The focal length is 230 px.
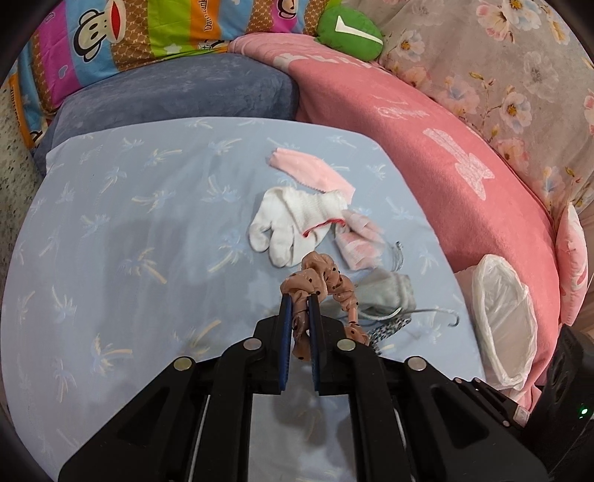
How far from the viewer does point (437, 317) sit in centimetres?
23.8

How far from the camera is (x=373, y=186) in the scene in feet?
1.099

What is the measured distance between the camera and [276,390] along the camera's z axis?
0.219 feet

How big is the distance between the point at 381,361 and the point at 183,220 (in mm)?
227

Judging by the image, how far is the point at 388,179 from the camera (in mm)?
361

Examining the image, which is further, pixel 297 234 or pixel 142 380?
pixel 297 234

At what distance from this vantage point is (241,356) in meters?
0.072

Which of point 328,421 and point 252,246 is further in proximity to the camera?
point 252,246

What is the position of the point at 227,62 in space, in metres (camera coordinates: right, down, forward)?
(-0.253, -0.608, 0.560)

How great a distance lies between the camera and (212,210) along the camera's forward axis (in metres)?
0.238

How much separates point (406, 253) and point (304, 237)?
0.469ft

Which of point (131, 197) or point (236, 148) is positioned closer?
point (131, 197)

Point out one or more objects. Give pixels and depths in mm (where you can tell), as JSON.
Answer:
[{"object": "colourful monkey-print quilt", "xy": [130, 33]}, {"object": "pink blanket", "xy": [426, 148], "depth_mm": 399}, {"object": "green plush", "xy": [349, 33]}, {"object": "tan dotted scrunchie", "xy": [319, 278], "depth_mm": 130}, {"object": "blue-grey cushion", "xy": [178, 92], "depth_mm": 394}, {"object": "light blue sheet", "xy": [130, 222], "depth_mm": 201}]

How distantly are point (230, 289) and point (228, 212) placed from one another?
89 mm

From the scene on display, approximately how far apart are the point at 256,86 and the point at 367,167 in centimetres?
41.6

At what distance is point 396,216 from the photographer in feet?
1.029

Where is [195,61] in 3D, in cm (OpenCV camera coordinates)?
(-37.1, -63.1, 54.0)

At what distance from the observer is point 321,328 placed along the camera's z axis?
9.0 cm
